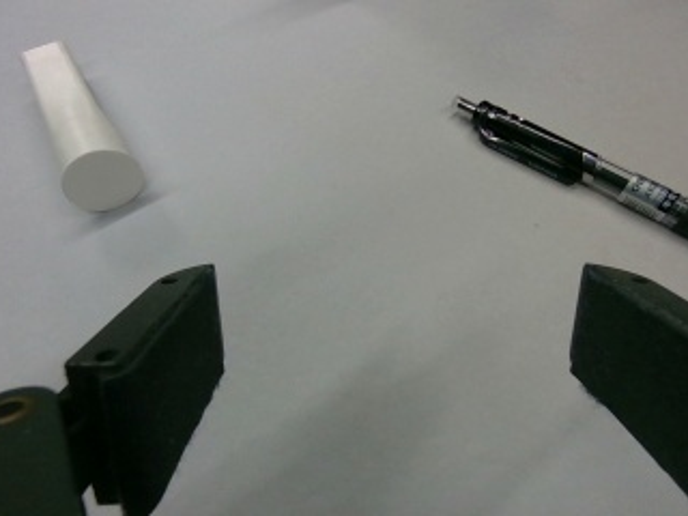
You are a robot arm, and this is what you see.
how far between the point at (x=332, y=330) and the point at (x=99, y=121)
[cm] No need to be exact.

12

how far between the point at (x=557, y=104) and the point at (x=119, y=340)
[cm] No need to be exact.

20

how far between the point at (x=588, y=349) and the point at (x=190, y=177)
[cm] No need to be exact.

16

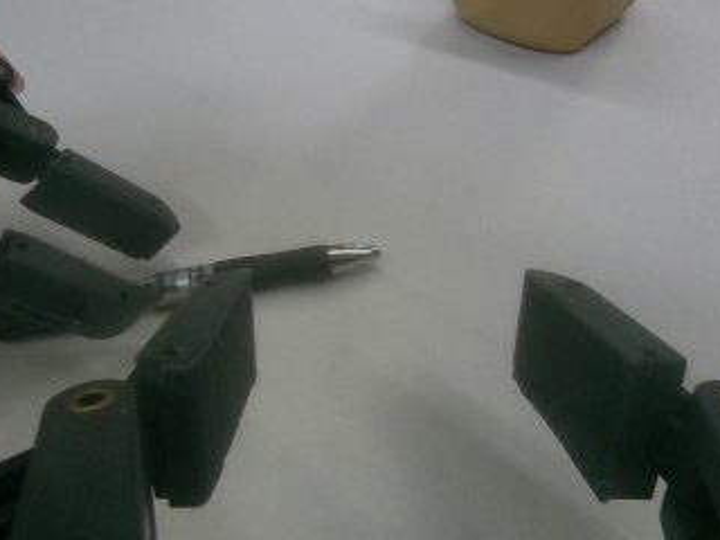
how far between the point at (x=181, y=232) and the point at (x=482, y=457)
[cm] No need to be exact.

13

how far between the point at (x=644, y=259) and the point at (x=385, y=246)
[cm] No need to be exact.

8

how far between the point at (x=140, y=25) and the point at (x=543, y=394)
[cm] No need to be exact.

32

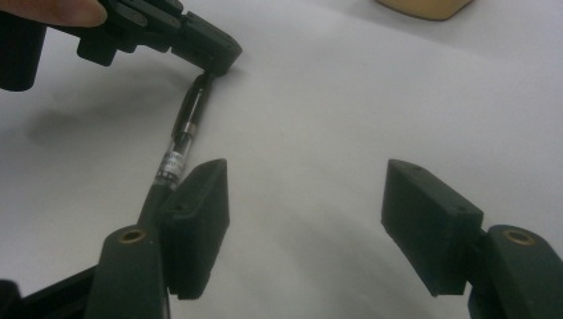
how far between the point at (x=339, y=226) and the point at (x=218, y=286)
[cm] No need to be exact.

6

how far between the point at (x=229, y=95) and the point at (x=84, y=222)
[cm] No need to be exact.

11

how far between the point at (x=256, y=291) and the point at (x=341, y=64)
[cm] No need to be exact.

15

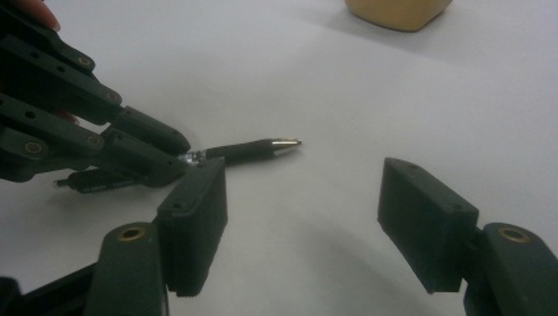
how far between the point at (x=298, y=128) and the point at (x=41, y=36)
[cm] No need to be exact.

14

how far between the point at (x=328, y=38) and the point at (x=316, y=78)
[cm] No need to be exact.

5

how far between the point at (x=449, y=131) and the point at (x=232, y=92)
[cm] No need to be exact.

14

